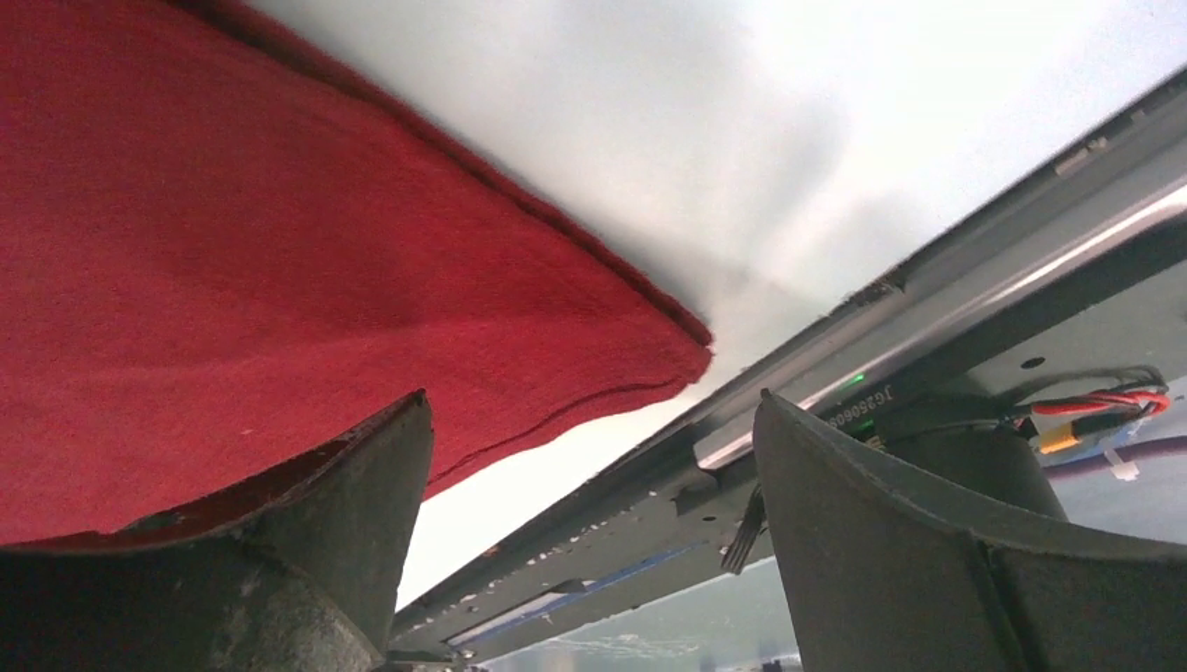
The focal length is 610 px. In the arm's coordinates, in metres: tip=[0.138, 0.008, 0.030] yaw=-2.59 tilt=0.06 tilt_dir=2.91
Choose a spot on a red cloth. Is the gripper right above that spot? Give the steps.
Red cloth: at (277, 265)
Where the gripper would land: (588, 330)
Gap right in the image ≈ -0.069 m
Gap up in the image ≈ 0.031 m
Image right, in the arm's axes = (cos(yaw), sin(yaw)) = (cos(-2.59), sin(-2.59)) = (-0.852, -0.524)
Image up, in the arm's axes = (-sin(yaw), cos(yaw)) = (0.524, -0.852)
Move = gap right * image right + gap up * image up = -0.069 * (-0.852, -0.524) + 0.031 * (0.524, -0.852) = (0.075, 0.010) m
New position = tip + move = (0.138, 0.008) + (0.075, 0.010) = (0.213, 0.018) m
Length of the move = sqrt(0.075^2 + 0.010^2) = 0.076 m
Lined up (within 0.02 m)? 0.076 >= 0.02, so no
